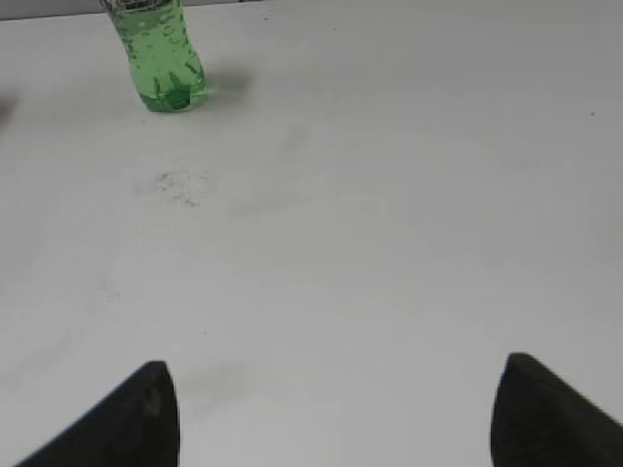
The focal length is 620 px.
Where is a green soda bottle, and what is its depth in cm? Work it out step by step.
Position in the image: (166, 68)
Opposite edges: (129, 59), (187, 40)
Apparent size = √((187 - 129)² + (59 - 40)²) = 61 px
Actual size ≈ 4.9 cm
Distance from the camera = focal length · actual size / apparent size = 620 · 4.9 / 61 = 49.8 cm
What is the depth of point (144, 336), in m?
0.405
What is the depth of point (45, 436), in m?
0.369
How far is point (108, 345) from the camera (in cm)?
40.2
